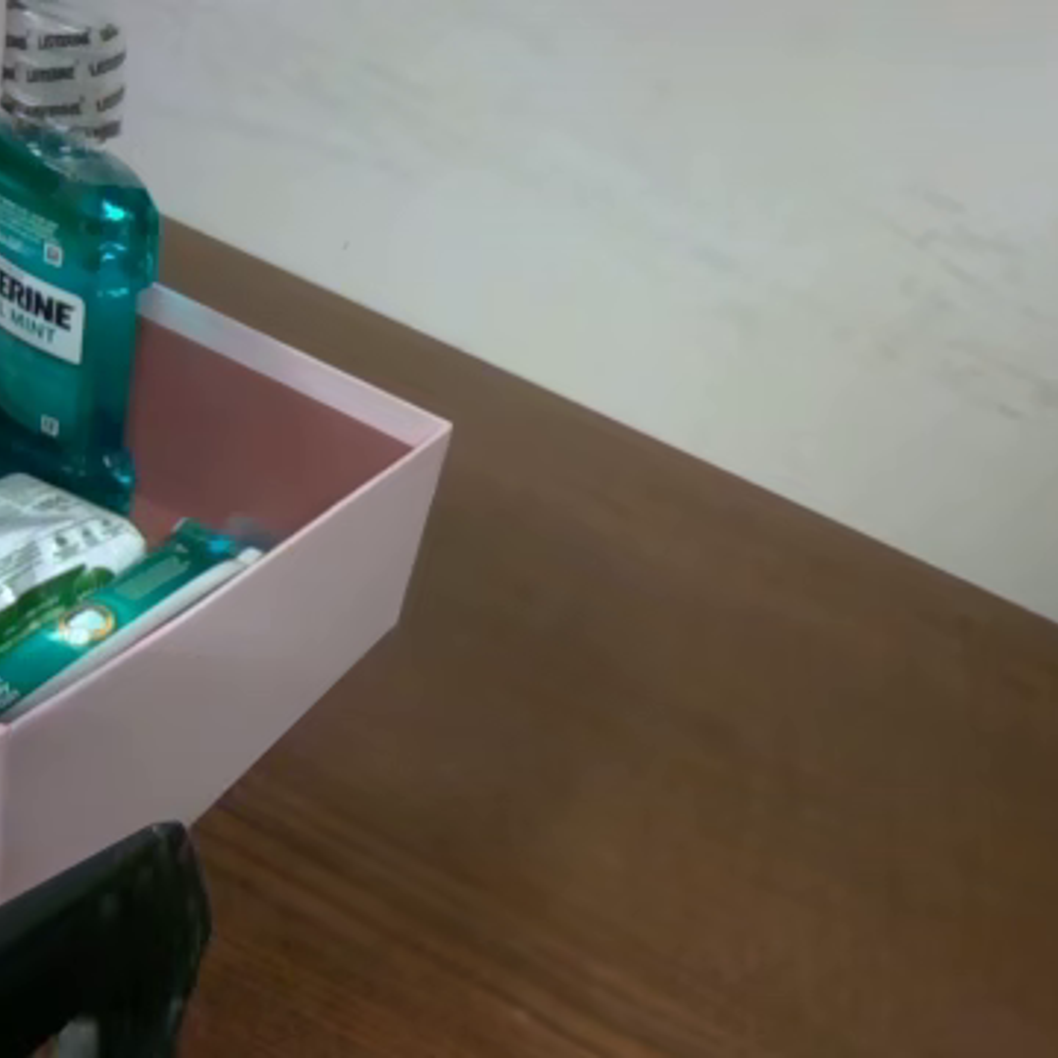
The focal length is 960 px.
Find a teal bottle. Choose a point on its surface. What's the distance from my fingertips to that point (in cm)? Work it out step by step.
Where the fingertips would meet: pixel (659, 876), depth: about 9.5 cm
Teal bottle: pixel (60, 207), depth: about 29.5 cm
Forward = object depth - fingertip depth = 29.5 - 9.5 = 20.0 cm
Right of the fingertips: about -18.7 cm
Down from the fingertips: about -13.5 cm
Total distance = sqrt(forward^2 + right^2 + down^2) = sqrt(20.0^2 + (-18.7)^2 + (-13.5)^2) = 30.5 cm
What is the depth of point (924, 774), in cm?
43.0
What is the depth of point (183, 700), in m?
0.235
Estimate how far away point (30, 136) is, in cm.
29.2
